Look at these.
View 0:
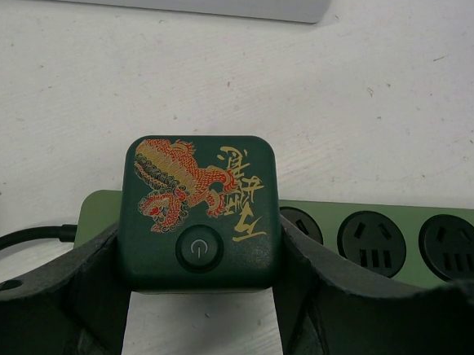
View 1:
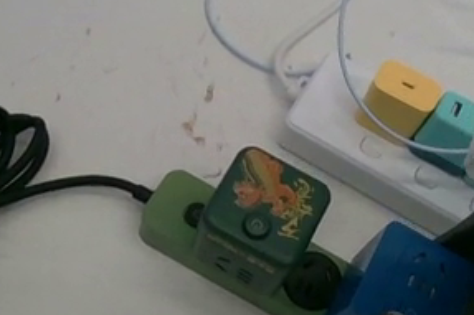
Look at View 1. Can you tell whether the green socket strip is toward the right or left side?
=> left
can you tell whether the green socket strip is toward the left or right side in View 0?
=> right
